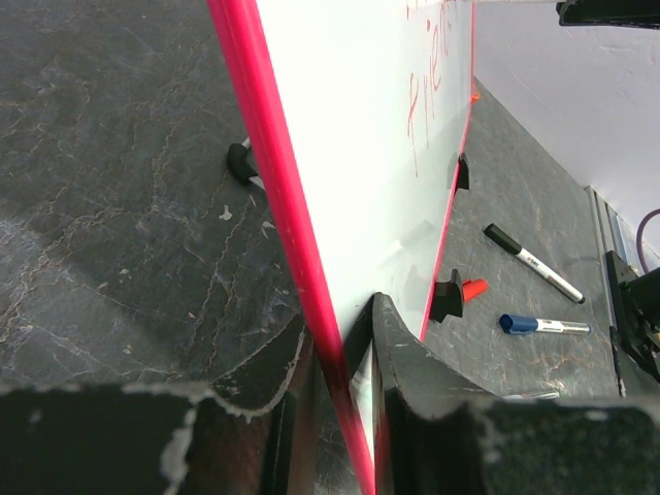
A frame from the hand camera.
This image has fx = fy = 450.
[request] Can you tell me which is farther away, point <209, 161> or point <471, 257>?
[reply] point <471, 257>
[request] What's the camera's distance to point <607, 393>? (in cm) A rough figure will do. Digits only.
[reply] 39
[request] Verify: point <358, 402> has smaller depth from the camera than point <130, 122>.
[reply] Yes
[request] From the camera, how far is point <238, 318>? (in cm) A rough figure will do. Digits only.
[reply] 21
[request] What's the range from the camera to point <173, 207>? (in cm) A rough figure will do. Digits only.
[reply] 22
